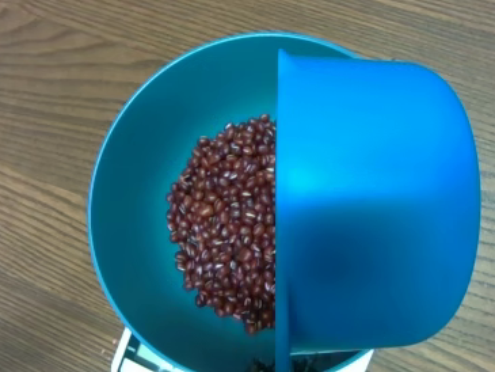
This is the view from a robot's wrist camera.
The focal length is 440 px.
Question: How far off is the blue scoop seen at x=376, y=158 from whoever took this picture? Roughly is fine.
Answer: about 9 cm

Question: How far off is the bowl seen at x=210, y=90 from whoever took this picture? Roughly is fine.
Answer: about 24 cm

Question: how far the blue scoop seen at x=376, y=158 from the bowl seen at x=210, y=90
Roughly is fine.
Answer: about 17 cm

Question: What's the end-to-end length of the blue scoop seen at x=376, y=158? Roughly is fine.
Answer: about 7 cm

